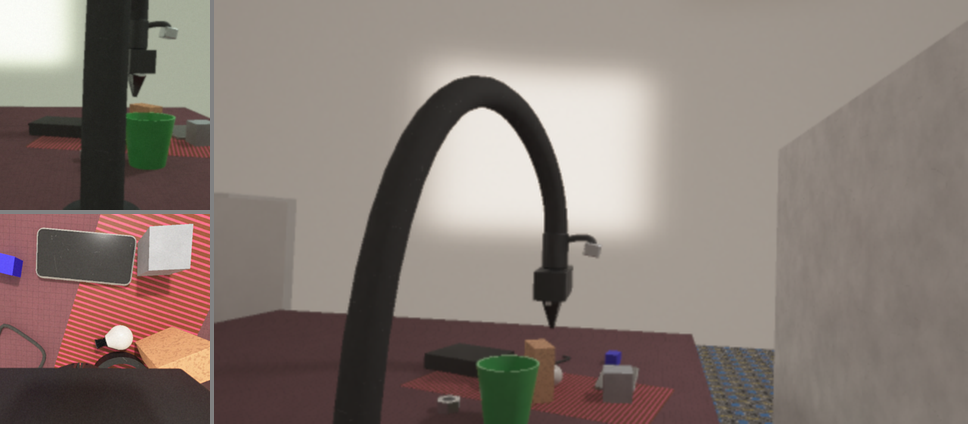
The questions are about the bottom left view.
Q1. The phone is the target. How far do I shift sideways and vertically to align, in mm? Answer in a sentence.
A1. Move the gripper 3 mm to the right and 130 mm up.

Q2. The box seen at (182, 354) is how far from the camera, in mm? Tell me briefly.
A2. The camera is 153 mm from the box seen at (182, 354).

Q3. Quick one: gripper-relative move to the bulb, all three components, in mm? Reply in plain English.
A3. 47 mm to the right, 13 mm up and 57 mm forward to reach the bulb.

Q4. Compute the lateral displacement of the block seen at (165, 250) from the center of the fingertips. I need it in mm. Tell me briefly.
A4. About 98 mm to the right, I think.

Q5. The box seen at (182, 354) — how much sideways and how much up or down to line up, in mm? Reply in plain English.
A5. 109 mm to the right and 10 mm up in the tool frame.

